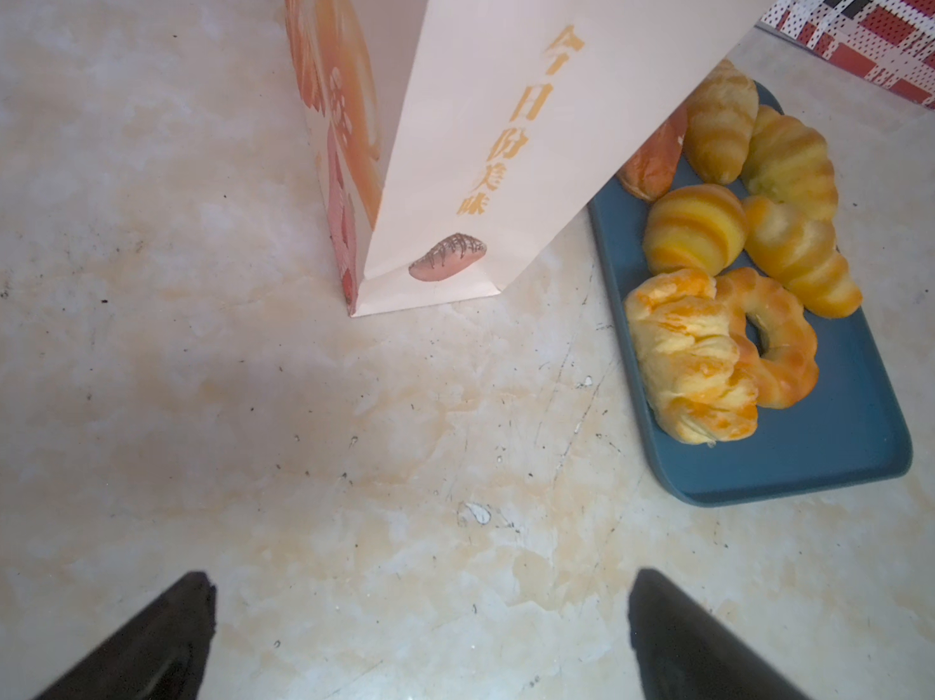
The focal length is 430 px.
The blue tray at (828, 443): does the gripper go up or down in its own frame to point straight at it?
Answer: down
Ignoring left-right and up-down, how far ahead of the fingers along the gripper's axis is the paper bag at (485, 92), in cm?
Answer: 9 cm
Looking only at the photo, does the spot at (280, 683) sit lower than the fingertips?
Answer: yes
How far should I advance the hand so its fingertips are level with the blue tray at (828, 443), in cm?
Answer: 21 cm
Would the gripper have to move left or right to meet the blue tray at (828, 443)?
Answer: right
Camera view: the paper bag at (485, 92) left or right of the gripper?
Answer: right
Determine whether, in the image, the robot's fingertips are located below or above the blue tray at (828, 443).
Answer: below
